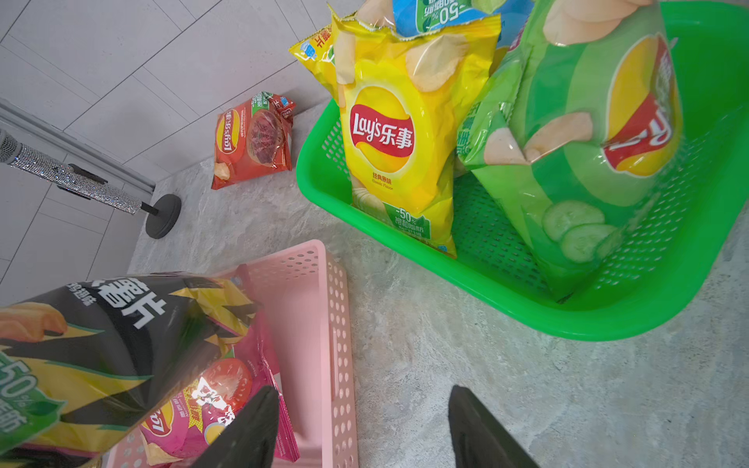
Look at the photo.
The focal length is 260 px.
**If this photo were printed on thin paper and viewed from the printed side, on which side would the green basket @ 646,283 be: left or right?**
right

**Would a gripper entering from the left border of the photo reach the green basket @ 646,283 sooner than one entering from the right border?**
no

